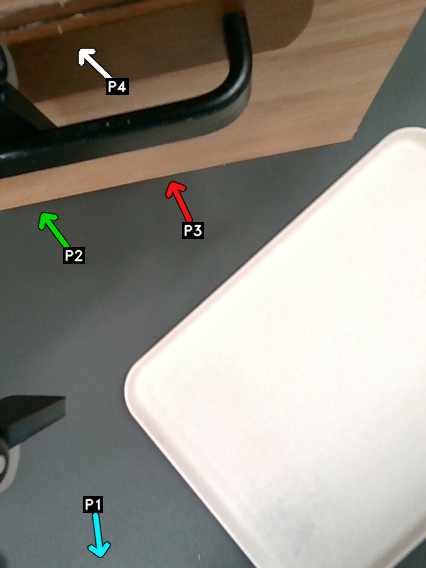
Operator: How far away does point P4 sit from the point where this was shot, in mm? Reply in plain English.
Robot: The distance from the camera to point P4 comes out to 142 mm.
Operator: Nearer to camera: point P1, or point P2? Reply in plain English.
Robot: Measured from the camera, the closer of point P1 and point P2 is point P1.
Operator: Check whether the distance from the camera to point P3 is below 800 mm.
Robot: Yep.
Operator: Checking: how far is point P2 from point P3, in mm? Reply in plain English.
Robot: Straight-line distance, point P2 to point P3: 141 mm.
